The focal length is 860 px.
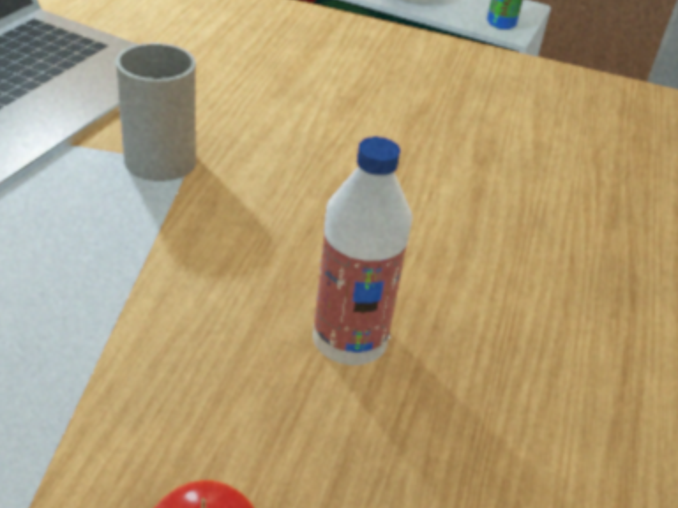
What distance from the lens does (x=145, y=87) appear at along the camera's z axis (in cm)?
79.4

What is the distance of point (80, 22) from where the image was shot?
1098 mm

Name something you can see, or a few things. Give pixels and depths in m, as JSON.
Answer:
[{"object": "mug", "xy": [158, 110], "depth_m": 0.810}, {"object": "bottle", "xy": [362, 258], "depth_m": 0.628}]

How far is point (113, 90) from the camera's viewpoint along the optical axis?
959mm

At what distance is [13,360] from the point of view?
2.203ft

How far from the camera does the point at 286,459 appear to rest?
62.6 cm

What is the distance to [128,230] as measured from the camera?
802mm

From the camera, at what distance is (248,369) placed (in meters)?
0.688

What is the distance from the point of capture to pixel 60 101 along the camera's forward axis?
933mm
